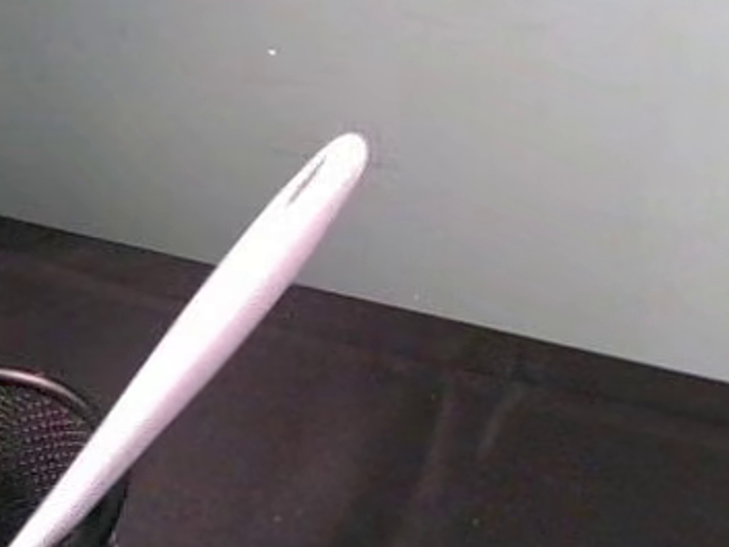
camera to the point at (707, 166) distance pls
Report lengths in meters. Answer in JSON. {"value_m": 0.637}
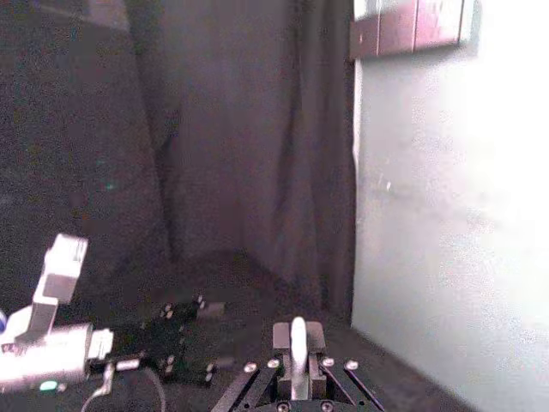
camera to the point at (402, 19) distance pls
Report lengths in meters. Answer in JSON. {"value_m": 0.683}
